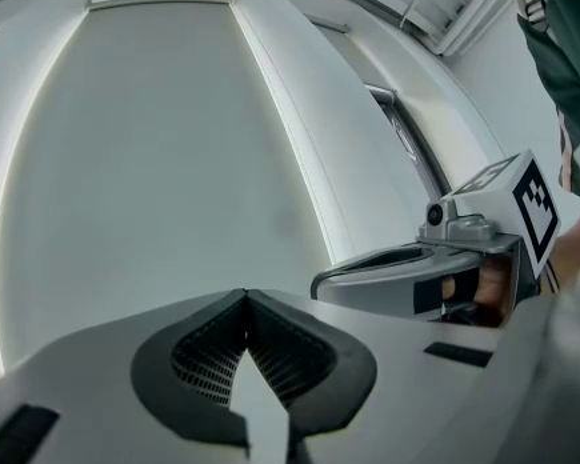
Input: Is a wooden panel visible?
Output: no
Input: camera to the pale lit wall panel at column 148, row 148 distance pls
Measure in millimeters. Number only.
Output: 338
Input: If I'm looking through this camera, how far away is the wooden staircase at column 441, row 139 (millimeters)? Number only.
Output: not visible
